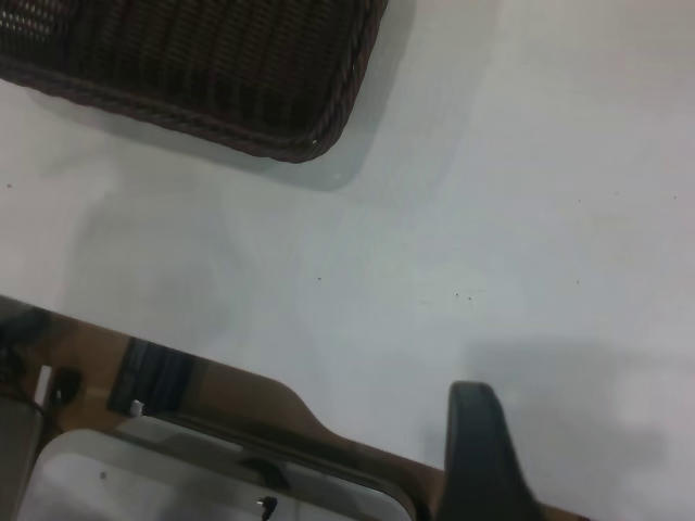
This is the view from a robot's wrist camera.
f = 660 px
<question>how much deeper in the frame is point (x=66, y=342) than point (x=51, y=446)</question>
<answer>Roughly 0.651 m</answer>
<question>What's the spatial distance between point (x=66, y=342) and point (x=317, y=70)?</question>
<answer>Roughly 1.233 m</answer>
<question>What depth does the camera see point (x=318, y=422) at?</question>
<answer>Roughly 0.511 m</answer>
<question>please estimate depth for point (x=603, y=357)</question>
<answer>Roughly 0.483 m</answer>
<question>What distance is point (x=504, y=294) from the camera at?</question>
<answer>Roughly 0.499 m</answer>
